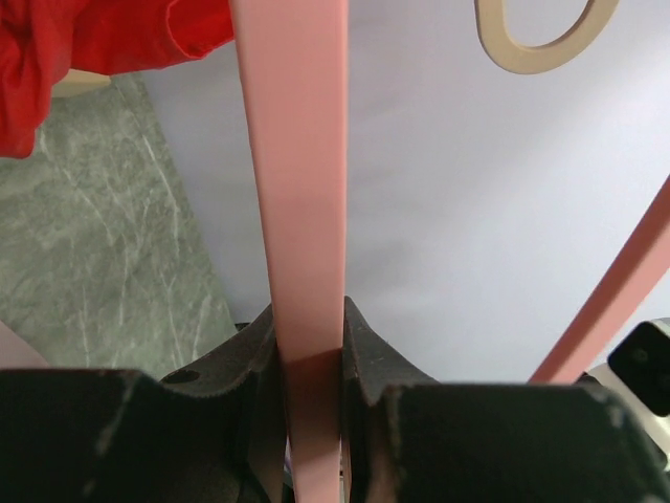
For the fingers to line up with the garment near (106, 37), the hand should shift 143 millimeters left.
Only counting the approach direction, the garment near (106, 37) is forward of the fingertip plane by 189 millimeters.
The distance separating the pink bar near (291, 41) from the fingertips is 103 millimeters.
